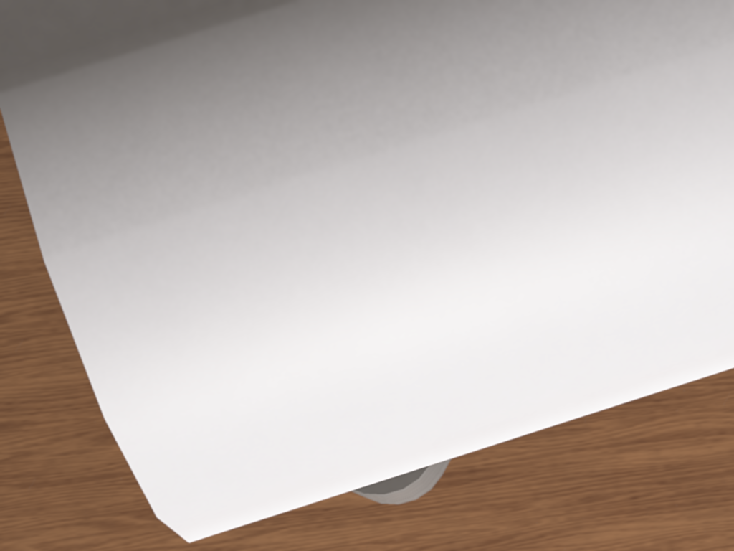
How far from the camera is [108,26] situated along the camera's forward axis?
18.3cm

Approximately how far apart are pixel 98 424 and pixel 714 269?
58.47 inches

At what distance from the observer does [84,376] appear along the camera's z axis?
162.6 centimetres

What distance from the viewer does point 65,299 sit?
0.178 metres

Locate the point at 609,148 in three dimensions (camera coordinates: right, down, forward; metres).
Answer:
(0.033, -0.017, 0.181)

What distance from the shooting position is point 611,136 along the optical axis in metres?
0.181

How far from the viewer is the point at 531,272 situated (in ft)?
0.606

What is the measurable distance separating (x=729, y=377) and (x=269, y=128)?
1517mm

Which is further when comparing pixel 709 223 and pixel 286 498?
pixel 286 498

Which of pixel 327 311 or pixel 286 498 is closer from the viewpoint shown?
pixel 327 311

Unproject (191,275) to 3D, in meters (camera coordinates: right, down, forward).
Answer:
(-0.023, 0.000, 0.179)

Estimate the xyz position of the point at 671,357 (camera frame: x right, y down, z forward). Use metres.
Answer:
(0.046, 0.012, 0.205)

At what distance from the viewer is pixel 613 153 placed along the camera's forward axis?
0.181 m

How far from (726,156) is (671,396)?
147.8 cm

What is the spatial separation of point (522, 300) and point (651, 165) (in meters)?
0.025

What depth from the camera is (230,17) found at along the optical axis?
0.593 feet

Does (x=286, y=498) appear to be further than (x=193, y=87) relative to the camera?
Yes

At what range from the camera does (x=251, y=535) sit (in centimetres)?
160.1

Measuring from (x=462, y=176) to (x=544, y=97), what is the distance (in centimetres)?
1.5

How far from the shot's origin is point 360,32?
0.590ft

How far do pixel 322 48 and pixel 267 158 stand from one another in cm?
1.7
